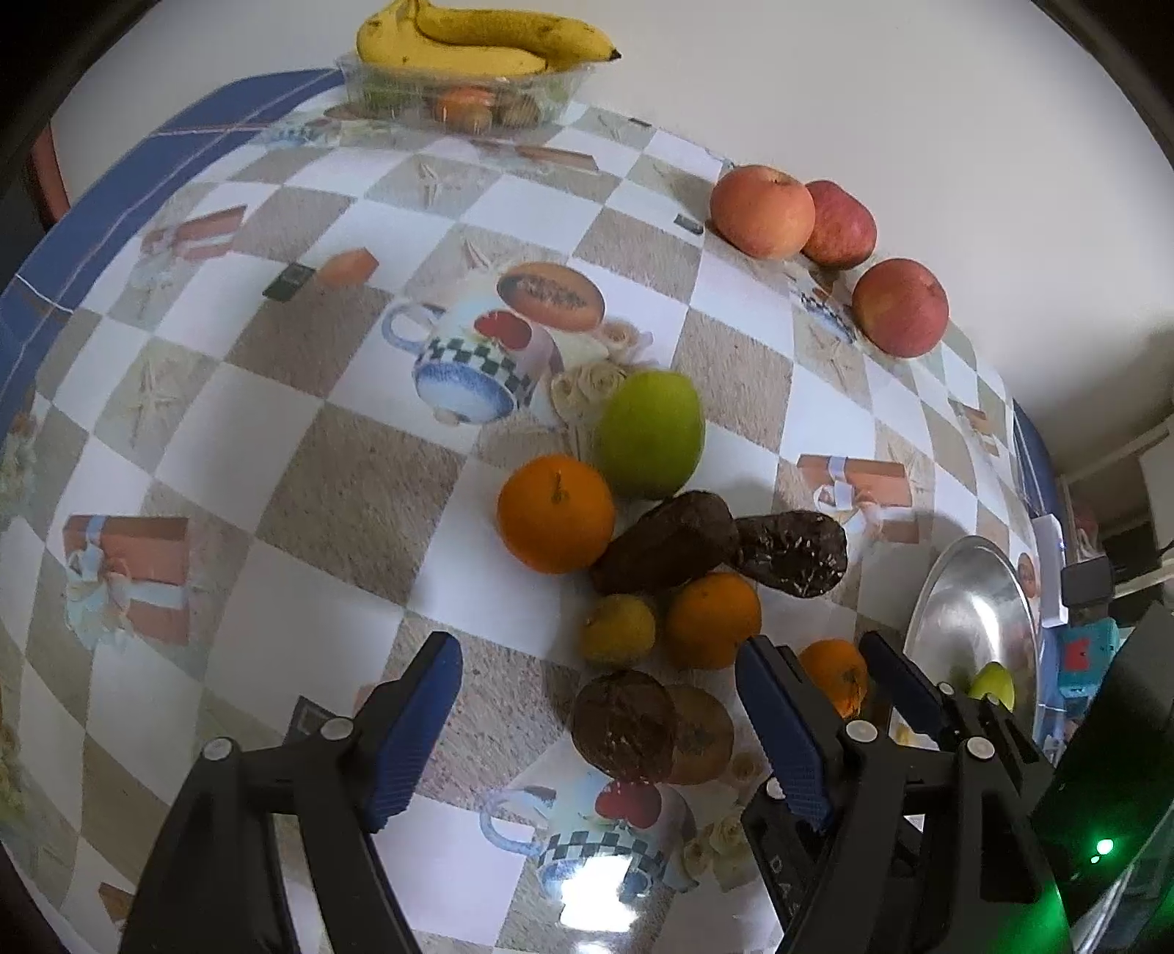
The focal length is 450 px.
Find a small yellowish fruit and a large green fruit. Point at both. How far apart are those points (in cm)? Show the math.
Small yellowish fruit: pixel (618, 630), depth ~ 14.1 cm
Large green fruit: pixel (650, 434), depth ~ 15.4 cm
Difference across the image ~ 6.6 cm
Depth difference = 15.4 - 14.1 = 1.3 cm
Distance = sqrt(difference across the image**2 + depth difference**2) = sqrt(6.6**2 + 1.3**2) = 6.7 cm
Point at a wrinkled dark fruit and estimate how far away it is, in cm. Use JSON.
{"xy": [793, 562], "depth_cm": 16.8}
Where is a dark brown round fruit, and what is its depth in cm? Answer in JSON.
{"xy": [624, 723], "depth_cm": 12.5}
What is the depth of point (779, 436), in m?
0.212
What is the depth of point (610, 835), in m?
0.137
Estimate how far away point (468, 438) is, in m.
0.168
